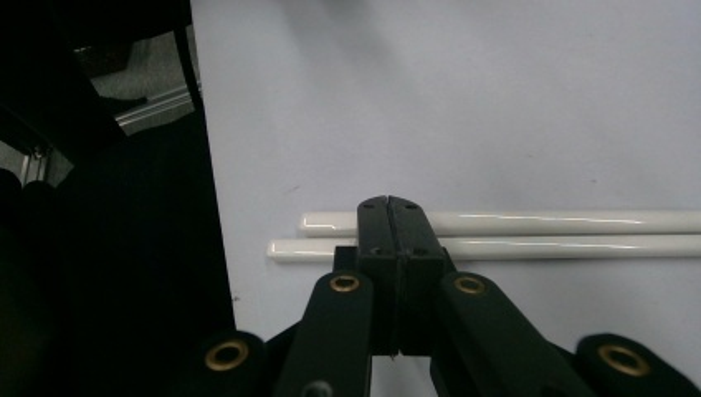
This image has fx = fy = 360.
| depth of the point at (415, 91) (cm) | 15.5 |
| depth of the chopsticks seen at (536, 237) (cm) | 11.6 |
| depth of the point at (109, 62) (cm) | 125.0 |
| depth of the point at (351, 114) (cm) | 15.6 |
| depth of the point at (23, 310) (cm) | 16.7 |
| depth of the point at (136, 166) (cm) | 24.6 |
